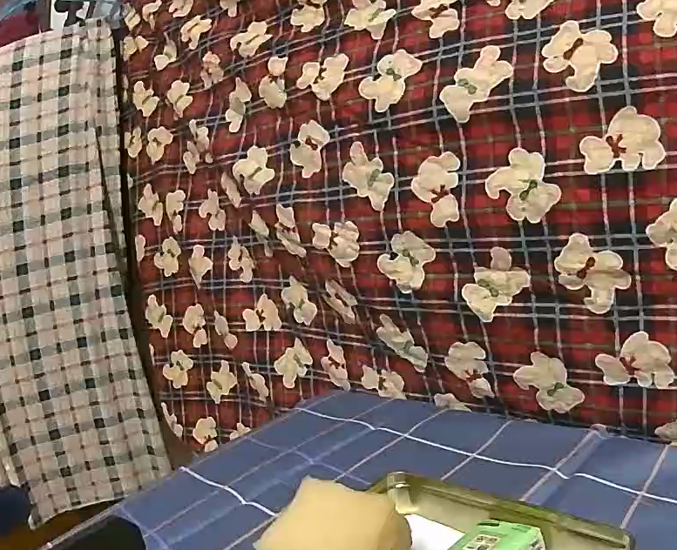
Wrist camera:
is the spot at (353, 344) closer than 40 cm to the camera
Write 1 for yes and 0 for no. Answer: 0
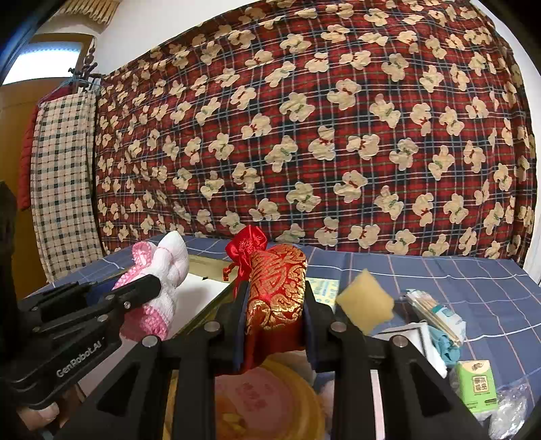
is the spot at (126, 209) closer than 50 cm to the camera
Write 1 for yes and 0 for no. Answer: 0
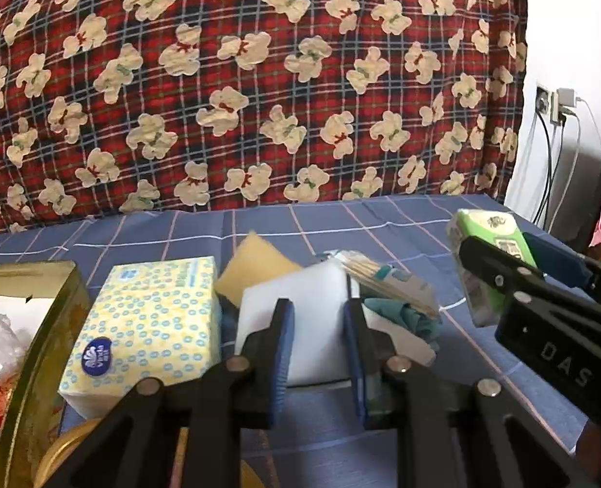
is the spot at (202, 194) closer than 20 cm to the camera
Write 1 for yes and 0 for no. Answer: 0
